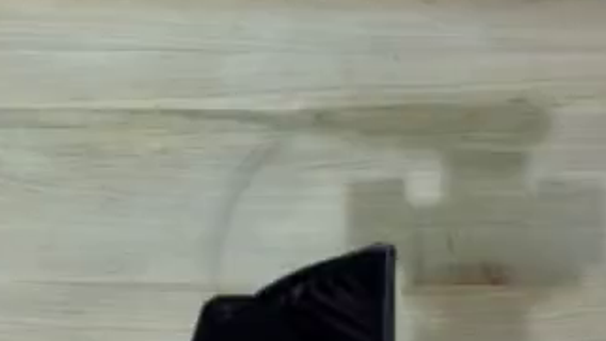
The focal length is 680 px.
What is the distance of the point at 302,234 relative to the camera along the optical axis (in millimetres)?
553

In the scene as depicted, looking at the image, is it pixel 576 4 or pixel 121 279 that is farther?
pixel 121 279

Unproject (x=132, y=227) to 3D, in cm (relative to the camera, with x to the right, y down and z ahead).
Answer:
(-13.5, 4.7, 57.3)

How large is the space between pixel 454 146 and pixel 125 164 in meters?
0.265

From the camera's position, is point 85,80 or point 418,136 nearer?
point 418,136

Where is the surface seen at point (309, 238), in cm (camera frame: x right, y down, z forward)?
(0.6, 5.5, 55.2)

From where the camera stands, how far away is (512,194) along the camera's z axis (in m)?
0.530

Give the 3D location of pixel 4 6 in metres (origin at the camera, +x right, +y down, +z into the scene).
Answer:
(-0.235, -0.129, 0.600)

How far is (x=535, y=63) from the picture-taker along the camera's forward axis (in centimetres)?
53.4

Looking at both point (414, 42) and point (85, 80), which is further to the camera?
point (85, 80)

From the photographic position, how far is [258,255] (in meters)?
0.557

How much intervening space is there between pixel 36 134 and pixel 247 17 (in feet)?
0.636

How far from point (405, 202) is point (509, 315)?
0.404 feet

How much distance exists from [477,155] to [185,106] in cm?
23.7

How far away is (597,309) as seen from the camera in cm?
51.5

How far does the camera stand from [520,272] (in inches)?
20.71

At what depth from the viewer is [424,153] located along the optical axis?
54.3 centimetres

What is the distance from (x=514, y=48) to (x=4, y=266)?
446mm

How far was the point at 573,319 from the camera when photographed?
0.518 metres

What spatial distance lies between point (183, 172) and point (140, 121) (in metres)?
0.053

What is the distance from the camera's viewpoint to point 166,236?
569 millimetres
